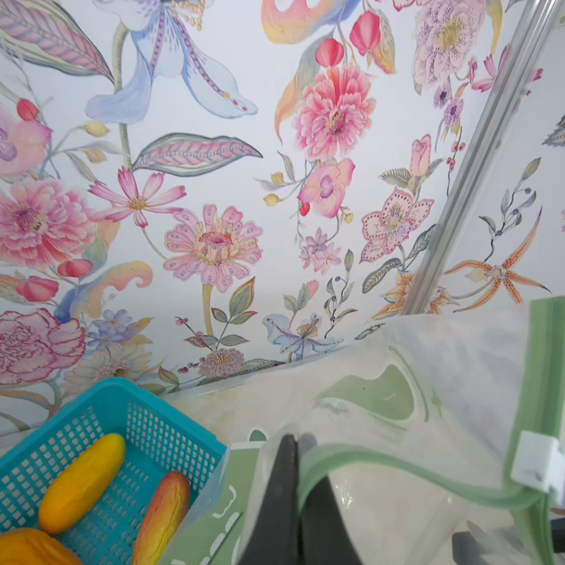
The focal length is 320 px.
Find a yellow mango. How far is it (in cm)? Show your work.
Location: (76, 489)
Edges: (66, 468), (98, 498)
Size in the image = sqrt((98 - 66)^2 + (498 - 468)^2) = 44 px
Real size: about 5.7 cm
Distance = focal length * real size / size in the image = 320 * 5.7 / 44 = 41.5 cm
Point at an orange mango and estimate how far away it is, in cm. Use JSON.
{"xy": [167, 511], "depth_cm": 40.8}
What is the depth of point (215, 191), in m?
0.445
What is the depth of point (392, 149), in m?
0.536
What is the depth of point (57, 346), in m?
0.470
